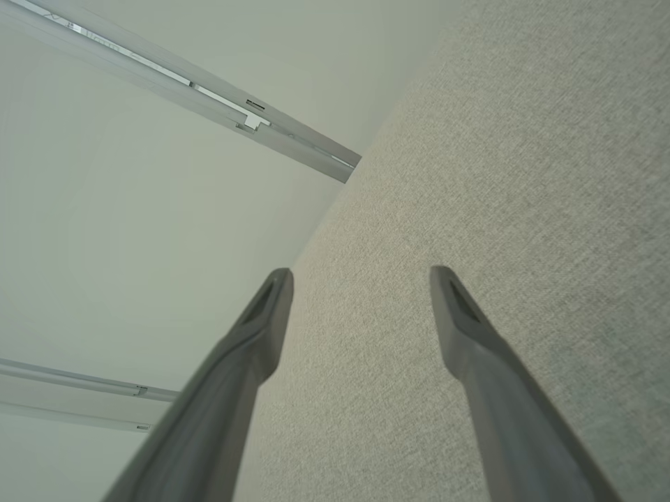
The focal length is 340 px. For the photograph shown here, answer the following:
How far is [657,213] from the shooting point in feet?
0.392

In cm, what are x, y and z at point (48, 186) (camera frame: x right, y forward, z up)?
(-60.0, 72.8, 13.5)

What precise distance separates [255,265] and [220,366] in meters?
0.841

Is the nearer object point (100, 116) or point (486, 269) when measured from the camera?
point (486, 269)

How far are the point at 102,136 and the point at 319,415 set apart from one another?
69.3 centimetres

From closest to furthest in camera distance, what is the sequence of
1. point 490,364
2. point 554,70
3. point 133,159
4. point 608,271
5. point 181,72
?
point 490,364 < point 608,271 < point 554,70 < point 181,72 < point 133,159

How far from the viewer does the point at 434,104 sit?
0.288 m

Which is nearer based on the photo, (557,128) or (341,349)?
(557,128)

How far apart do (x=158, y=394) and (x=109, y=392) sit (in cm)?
14.9

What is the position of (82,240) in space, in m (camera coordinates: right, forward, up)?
(-0.590, 0.816, 0.023)

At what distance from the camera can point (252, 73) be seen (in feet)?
2.061

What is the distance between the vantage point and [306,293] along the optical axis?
0.393m

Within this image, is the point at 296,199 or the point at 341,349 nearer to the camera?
the point at 341,349

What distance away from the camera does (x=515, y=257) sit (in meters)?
0.165

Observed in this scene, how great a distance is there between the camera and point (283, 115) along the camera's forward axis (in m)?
0.678

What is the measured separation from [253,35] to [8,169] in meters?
0.571

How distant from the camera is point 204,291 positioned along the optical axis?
938 millimetres

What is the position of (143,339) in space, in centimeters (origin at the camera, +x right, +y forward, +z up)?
(-56.6, 103.5, -26.3)

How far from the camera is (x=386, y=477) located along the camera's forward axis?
7.57 inches

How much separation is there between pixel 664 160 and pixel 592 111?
0.149ft

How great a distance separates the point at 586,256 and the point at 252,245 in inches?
30.71

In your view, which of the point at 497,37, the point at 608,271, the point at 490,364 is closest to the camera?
the point at 490,364

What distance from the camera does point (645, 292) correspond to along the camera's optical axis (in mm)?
115
